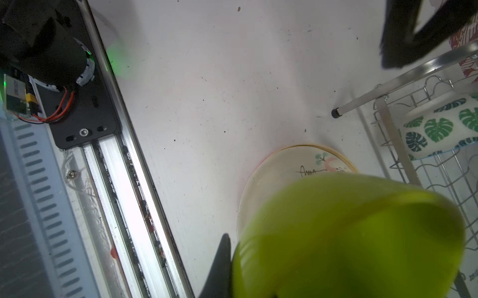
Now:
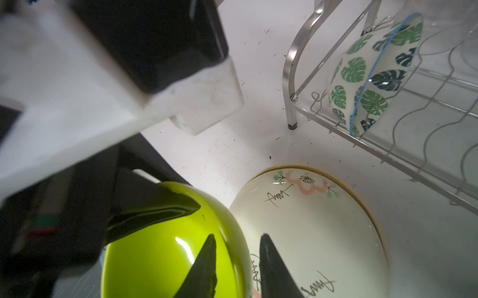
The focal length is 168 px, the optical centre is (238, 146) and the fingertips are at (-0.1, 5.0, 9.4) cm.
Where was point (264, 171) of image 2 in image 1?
[303, 144]
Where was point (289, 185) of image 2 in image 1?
[323, 168]
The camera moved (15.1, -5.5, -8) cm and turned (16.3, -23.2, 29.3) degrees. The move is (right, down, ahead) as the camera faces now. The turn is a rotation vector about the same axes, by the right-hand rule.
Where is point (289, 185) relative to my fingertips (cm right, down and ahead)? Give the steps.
In image 1: (323, 168)
Lens distortion: small
Corrected for the turn = (323, 168) rotated by (-16.3, 23.2, -29.3) degrees = (459, 147)
Parallax in x = 459 - 289 = 170 px
Pixels from centre = 459 - 238 = 221 px
Depth = (focal length × move right - pixels from centre × move ahead) / parallax = (168 × 15.1 - 221 × (-8)) / 170 = (2536.8 - (-1768)) / 170 = 4304.8 / 170 = 25.3 cm
Right of the camera ≈ 7.7 cm
Down from the camera ≈ 5.5 cm
Offset = (right, down, depth) - fingertips = (7.7, 5.5, 25.3) - (-0.1, 5.0, 9.4) = (7.8, 0.5, 15.9) cm
If I closed now, would that point be between the fingertips? no
